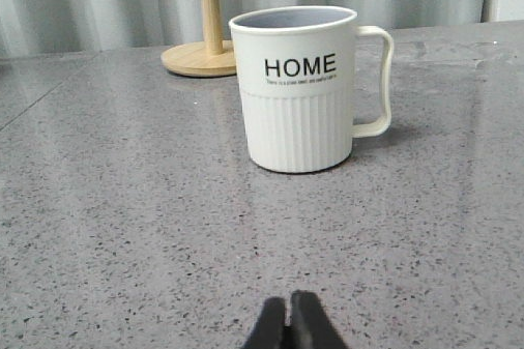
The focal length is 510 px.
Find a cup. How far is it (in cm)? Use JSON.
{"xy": [294, 51], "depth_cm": 30.2}
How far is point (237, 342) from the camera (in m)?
0.21
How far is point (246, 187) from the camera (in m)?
0.33
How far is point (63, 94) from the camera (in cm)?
54.6
